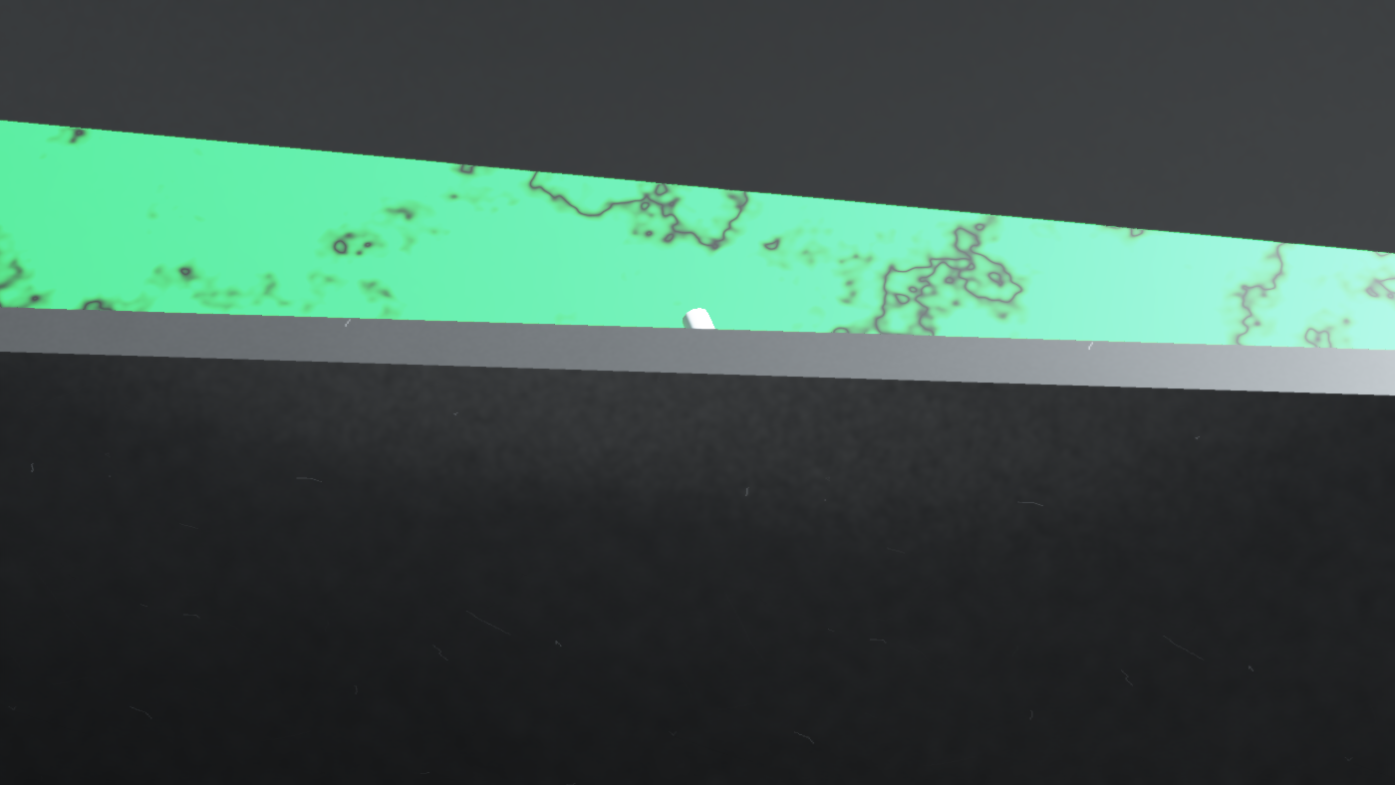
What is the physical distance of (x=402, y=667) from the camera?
560 mm

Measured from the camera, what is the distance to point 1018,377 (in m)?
0.504

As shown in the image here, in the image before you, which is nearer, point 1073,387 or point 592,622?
point 1073,387

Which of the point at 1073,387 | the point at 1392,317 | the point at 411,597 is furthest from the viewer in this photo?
the point at 1392,317

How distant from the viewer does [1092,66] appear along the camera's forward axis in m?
1.805

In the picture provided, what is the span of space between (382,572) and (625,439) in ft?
0.152

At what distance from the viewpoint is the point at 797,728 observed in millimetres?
564

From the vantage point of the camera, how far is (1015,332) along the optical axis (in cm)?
66.8

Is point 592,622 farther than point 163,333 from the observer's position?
Yes

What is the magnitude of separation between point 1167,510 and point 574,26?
1331 millimetres

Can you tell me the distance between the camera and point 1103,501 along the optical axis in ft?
1.706

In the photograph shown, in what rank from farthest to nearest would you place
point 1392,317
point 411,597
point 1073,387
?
point 1392,317 > point 411,597 > point 1073,387

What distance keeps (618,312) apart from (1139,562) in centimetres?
16.6

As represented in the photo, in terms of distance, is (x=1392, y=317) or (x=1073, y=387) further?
(x=1392, y=317)

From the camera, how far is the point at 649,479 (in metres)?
0.523

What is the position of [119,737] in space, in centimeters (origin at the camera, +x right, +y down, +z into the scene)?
(-8.4, 5.0, 57.8)

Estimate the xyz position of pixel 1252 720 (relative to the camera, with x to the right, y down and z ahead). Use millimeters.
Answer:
(78, 46, 555)

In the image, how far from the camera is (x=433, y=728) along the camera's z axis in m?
0.570

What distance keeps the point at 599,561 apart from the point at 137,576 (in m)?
0.065

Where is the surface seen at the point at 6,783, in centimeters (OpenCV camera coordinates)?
(-10.3, 5.8, 58.9)

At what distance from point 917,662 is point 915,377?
2.38 inches

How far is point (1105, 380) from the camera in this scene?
0.503 meters

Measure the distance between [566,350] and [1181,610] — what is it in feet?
0.307
